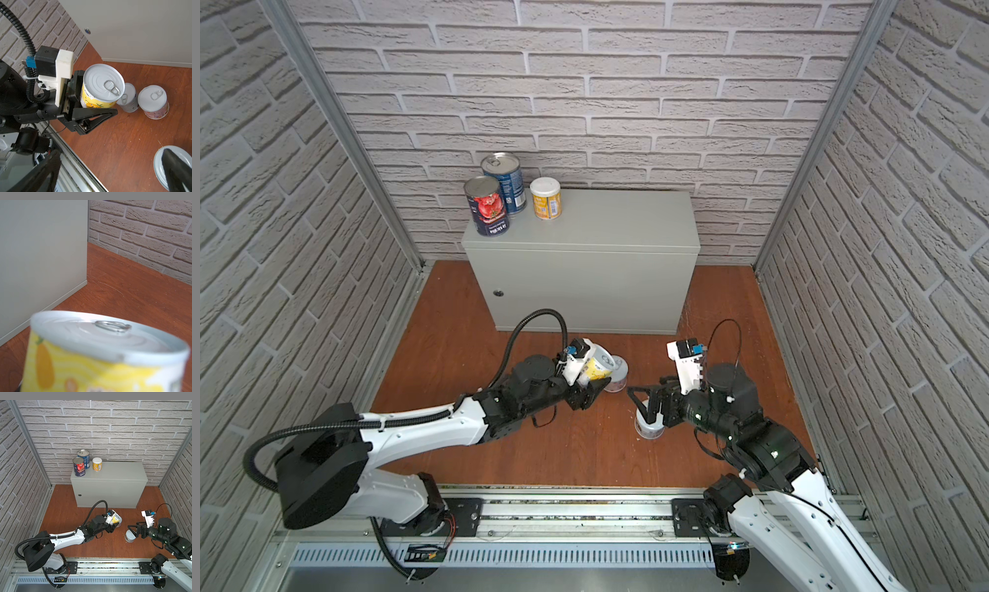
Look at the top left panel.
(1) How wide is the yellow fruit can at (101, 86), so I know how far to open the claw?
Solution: 7.4 cm
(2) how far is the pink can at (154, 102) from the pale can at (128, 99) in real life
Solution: 7.9 cm
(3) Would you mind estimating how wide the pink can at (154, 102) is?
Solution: 7.1 cm
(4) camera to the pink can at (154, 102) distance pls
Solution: 28.3 cm
